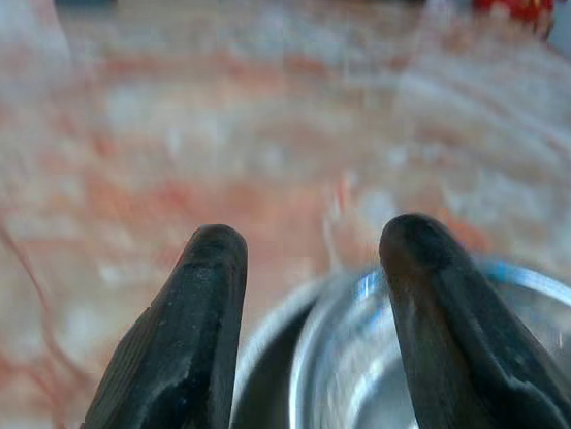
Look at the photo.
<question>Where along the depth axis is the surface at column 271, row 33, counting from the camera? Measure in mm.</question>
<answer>Looks like 542 millimeters.</answer>
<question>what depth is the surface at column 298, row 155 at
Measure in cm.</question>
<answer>Approximately 32.2 centimeters.</answer>
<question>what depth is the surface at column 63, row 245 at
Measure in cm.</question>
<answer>Roughly 22.8 centimeters from the viewpoint.</answer>
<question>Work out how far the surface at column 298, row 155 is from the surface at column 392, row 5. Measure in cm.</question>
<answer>Best guess: 61.6 centimeters.</answer>
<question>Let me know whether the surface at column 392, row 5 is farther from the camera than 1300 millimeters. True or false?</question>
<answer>false</answer>
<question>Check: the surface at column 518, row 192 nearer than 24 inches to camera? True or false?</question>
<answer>true</answer>
